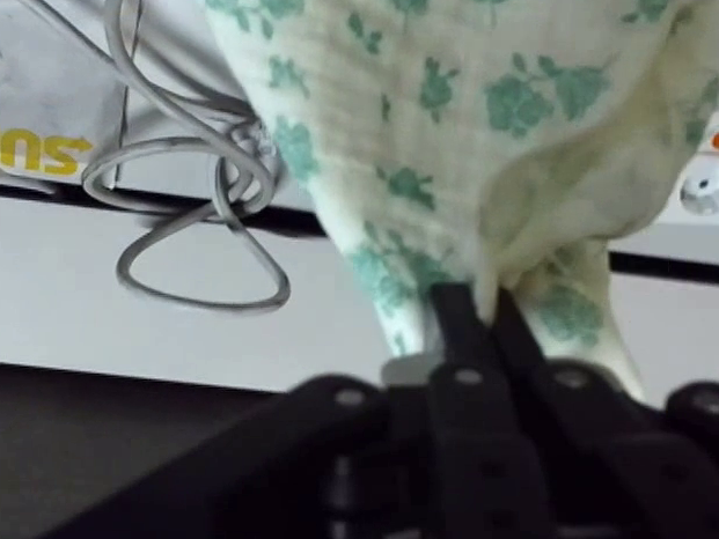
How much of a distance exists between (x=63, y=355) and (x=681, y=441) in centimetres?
60.5

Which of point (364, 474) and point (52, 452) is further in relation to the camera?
point (52, 452)

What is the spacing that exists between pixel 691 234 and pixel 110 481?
1.475 ft

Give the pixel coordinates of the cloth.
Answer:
(432,36)

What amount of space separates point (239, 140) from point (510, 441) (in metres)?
0.43

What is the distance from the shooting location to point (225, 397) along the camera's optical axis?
0.68 metres

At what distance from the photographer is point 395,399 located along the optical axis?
0.13 m

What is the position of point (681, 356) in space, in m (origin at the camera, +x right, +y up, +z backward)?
(0.253, -0.069, -0.685)

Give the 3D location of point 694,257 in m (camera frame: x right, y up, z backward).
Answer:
(0.237, 0.009, -0.617)

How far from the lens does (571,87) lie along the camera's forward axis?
0.17 meters

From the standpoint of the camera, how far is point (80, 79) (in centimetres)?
48.8

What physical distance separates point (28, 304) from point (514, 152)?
0.53 meters

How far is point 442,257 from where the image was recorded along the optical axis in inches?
6.66

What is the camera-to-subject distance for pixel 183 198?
56.4 centimetres

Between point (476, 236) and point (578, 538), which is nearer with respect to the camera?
point (578, 538)

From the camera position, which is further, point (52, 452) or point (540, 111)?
point (52, 452)

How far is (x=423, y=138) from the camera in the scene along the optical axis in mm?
171

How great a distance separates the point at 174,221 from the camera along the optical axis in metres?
0.56
